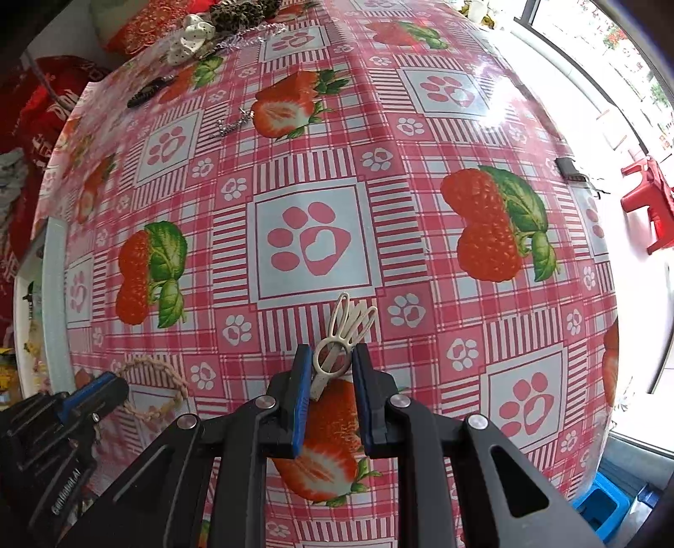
- For the spot at pixel (175,205) and the spot at pixel (442,277), which is farther from the camera?
= spot at pixel (175,205)
- More than 300 mm between the camera and the spot at pixel (107,272)?
= no
- Which of the two, the spot at pixel (168,264) or the spot at pixel (509,321), is further from the camera?
= spot at pixel (168,264)
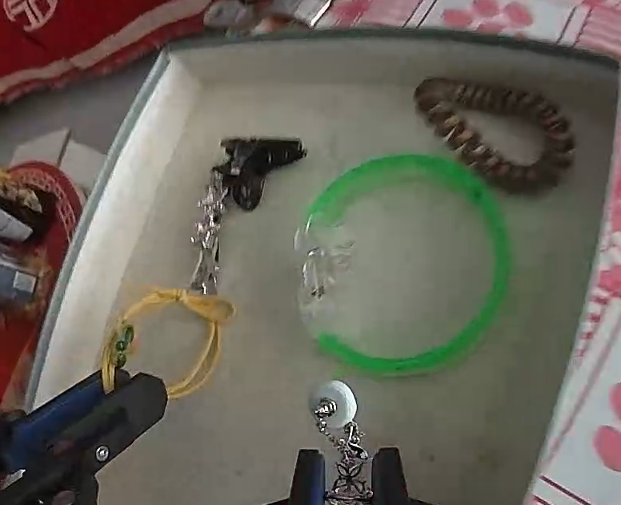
- More than 520 mm between the camera and the spot at pixel (273,171)?
= no
- Which of the two, the spot at pixel (248,139) or the spot at pixel (590,430), is further from the camera?
= spot at pixel (248,139)
